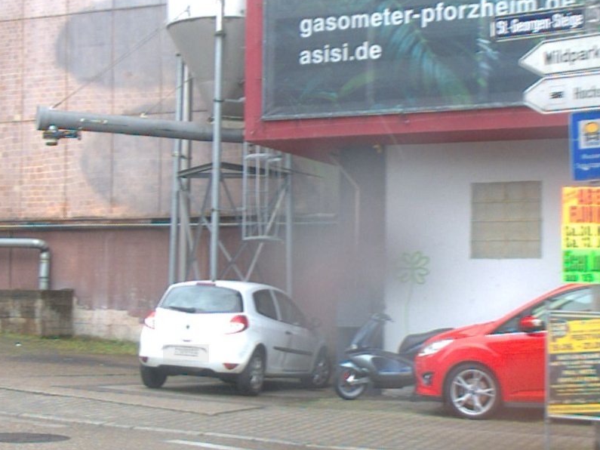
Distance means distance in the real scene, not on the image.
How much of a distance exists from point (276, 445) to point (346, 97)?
601 centimetres

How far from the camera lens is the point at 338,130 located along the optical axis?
16.2 metres

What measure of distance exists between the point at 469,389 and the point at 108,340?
1434cm

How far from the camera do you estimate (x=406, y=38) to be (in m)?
15.8

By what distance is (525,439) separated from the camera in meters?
12.0

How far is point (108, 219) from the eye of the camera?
89.8 ft

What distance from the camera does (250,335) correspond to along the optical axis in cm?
1642

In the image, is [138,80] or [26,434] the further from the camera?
[138,80]

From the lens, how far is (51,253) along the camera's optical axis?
28.0 metres

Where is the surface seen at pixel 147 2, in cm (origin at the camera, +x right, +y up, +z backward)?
(-345, 479, -2762)

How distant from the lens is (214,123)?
24057 millimetres

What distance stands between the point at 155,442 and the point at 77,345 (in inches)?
569

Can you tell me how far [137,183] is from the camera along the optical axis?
90.2ft

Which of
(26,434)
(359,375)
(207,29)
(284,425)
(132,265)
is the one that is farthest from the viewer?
(132,265)

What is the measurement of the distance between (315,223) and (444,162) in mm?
8848

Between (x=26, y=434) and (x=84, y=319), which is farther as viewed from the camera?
(x=84, y=319)

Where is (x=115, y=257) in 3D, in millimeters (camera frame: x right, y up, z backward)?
(-4132, -689, -27404)

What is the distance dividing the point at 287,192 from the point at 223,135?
183 centimetres

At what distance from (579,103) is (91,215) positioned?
59.8 feet

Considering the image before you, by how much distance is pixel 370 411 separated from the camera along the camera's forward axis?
14411mm

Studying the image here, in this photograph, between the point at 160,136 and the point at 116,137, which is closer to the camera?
the point at 160,136

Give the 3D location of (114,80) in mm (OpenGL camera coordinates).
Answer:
(-4243, 3156, -27925)

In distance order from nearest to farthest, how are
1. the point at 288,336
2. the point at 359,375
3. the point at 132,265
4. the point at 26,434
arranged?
the point at 26,434
the point at 359,375
the point at 288,336
the point at 132,265
